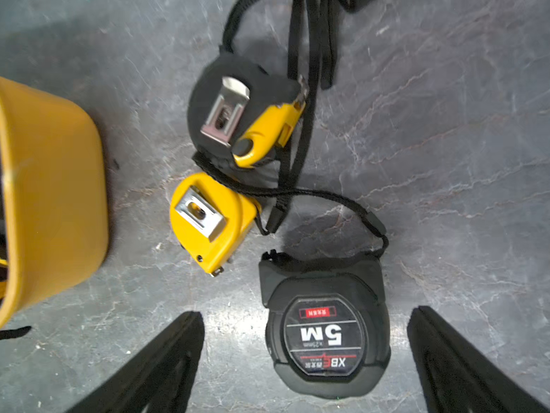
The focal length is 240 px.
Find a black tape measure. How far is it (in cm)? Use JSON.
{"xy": [328, 331], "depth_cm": 12.3}
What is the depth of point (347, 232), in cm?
16.0
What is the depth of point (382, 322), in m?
0.12
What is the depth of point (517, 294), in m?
0.14
